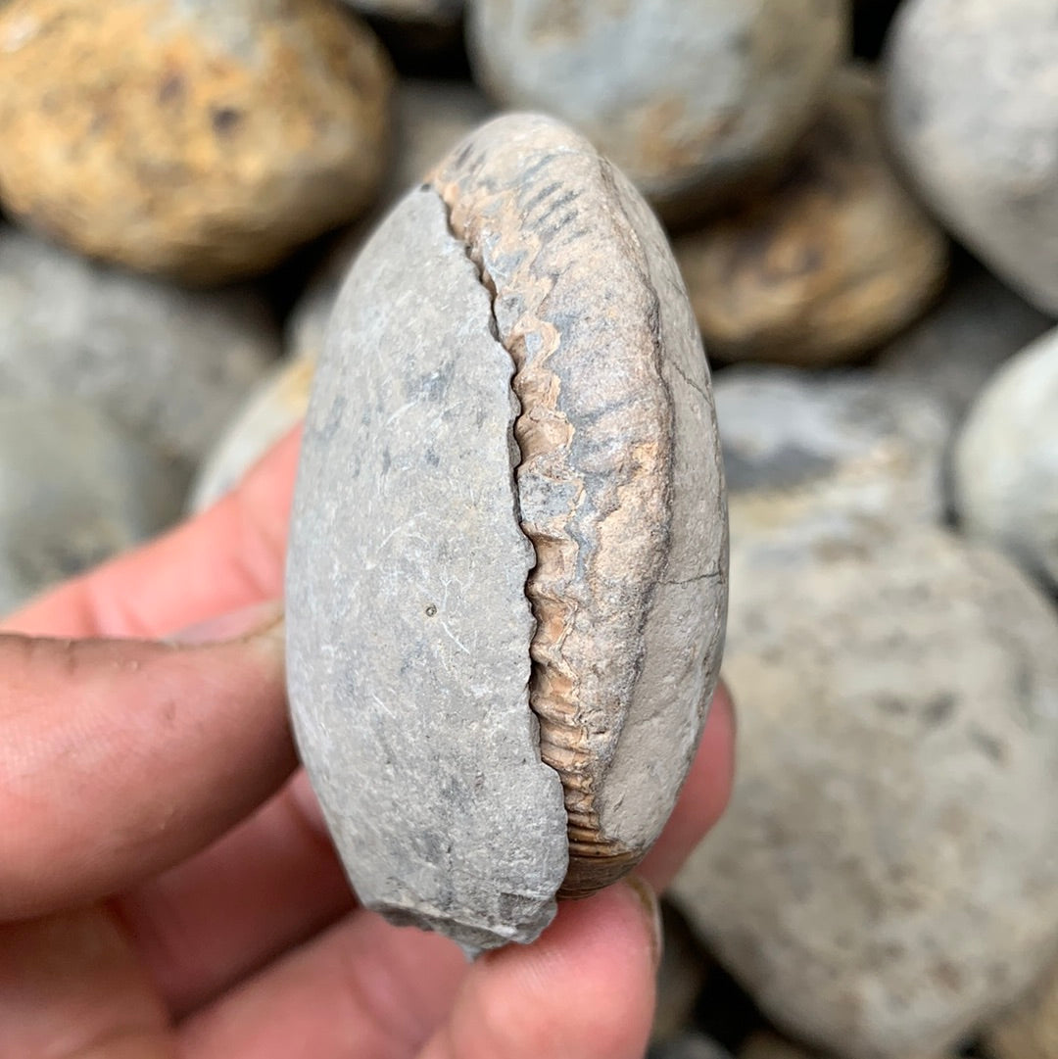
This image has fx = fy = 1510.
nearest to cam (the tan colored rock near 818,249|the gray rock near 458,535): the gray rock
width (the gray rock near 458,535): 3.5 centimetres
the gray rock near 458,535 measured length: 6.7 centimetres
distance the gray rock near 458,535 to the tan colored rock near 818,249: 12.7 centimetres
